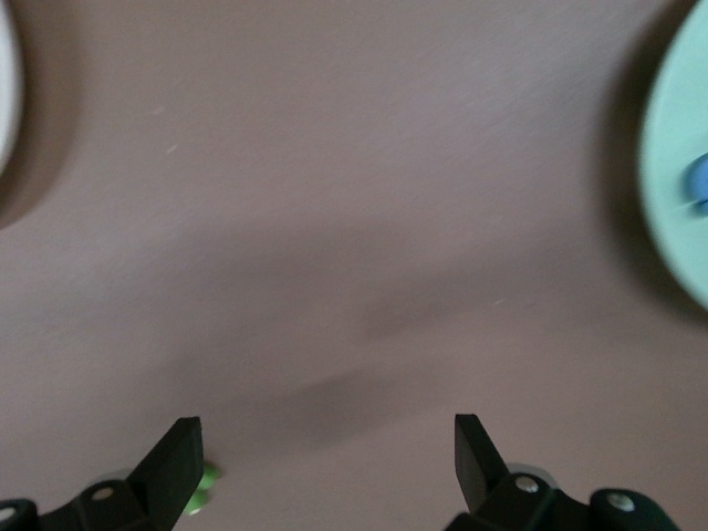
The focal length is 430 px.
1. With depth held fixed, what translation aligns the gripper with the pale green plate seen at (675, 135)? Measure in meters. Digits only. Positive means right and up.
0.169, 0.119
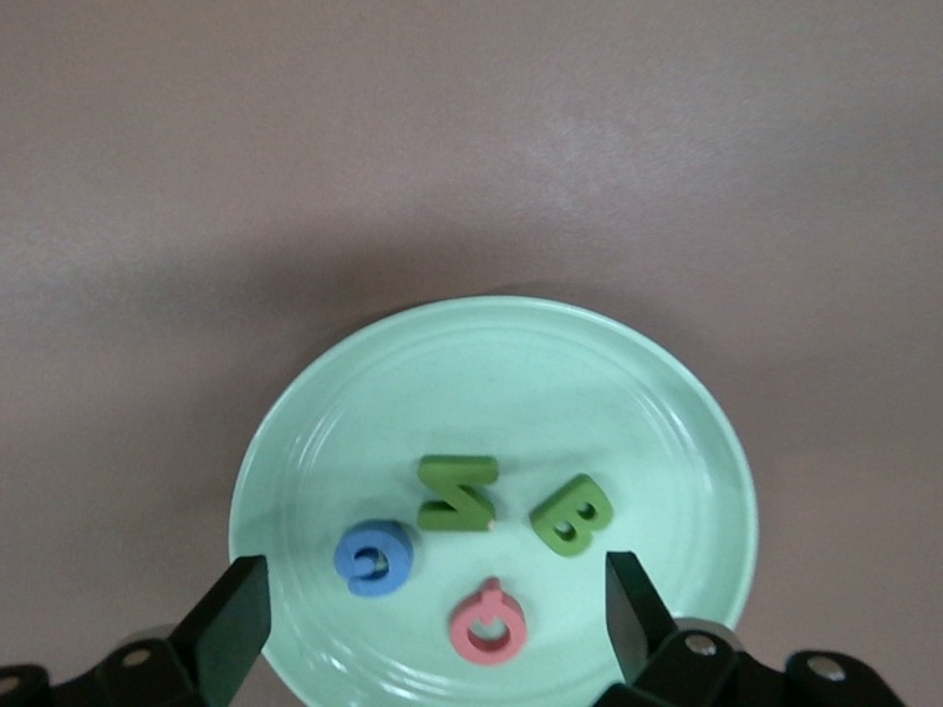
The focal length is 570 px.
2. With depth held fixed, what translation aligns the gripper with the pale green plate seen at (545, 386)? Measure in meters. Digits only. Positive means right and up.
0.039, 0.041
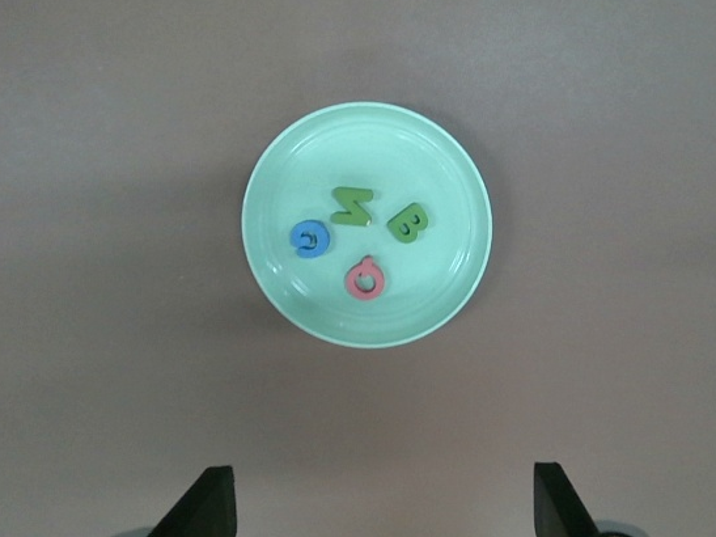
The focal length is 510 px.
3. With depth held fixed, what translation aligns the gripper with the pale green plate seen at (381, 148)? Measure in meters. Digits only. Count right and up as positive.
-0.016, 0.142
